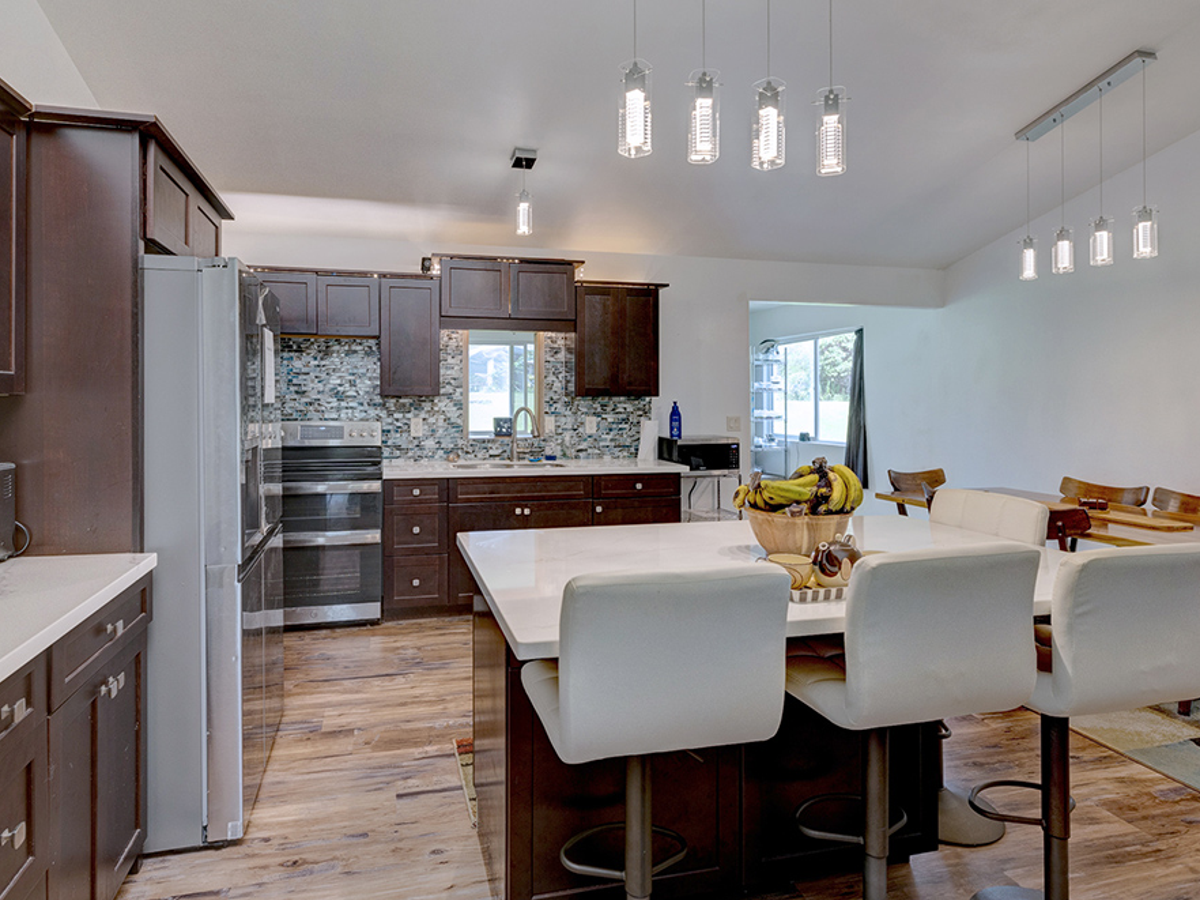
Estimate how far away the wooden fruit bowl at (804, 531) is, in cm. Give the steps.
Endpoints: (743, 510), (852, 516)
Real size ≈ 29.3 cm
Apparent size = √((852 - 743)² + (516 - 510)²) = 109 px
Focal length ≈ 730 px
Depth = focal length · real size / apparent size = 730 · 29.3 / 109 = 196.2 cm
